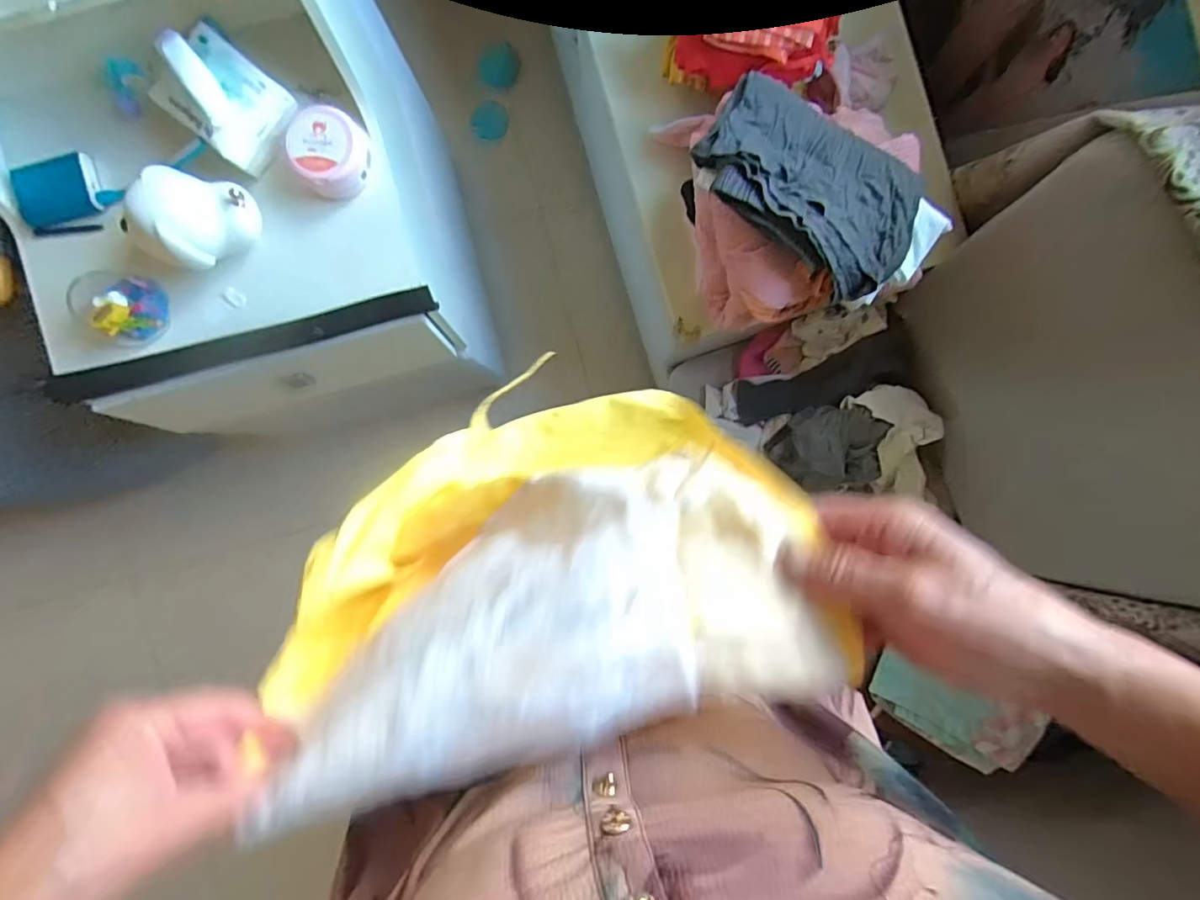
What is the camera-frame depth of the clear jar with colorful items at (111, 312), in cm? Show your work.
Opposite edges: (66, 298), (169, 316)
Physical size parallel to the image plane: about 13.4 cm
Apparent size = sqrt((169 - 66)^2 + (316 - 298)^2) = 105 px
Focal length: about 530 px
Distance from the camera = focal length * physical size / apparent size = 530 * 13.4 / 105 = 67.6 cm
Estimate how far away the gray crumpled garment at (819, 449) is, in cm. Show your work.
Opposite edges: (763, 448), (877, 448)
Physical size parallel to the image plane: about 19.7 cm
Apparent size = 877 - 763 = 114 px
Distance from the camera = focal length * physical size / apparent size = 530 * 19.7 / 114 = 91.6 cm
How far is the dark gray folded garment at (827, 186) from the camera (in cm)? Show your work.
Opposite edges: (714, 119), (905, 260)
Physical size parallel to the image plane: about 29.1 cm
Apparent size = sqrt((905 - 714)^2 + (260 - 119)^2) = 237 px
Distance from the camera = focal length * physical size / apparent size = 530 * 29.1 / 237 = 65.1 cm
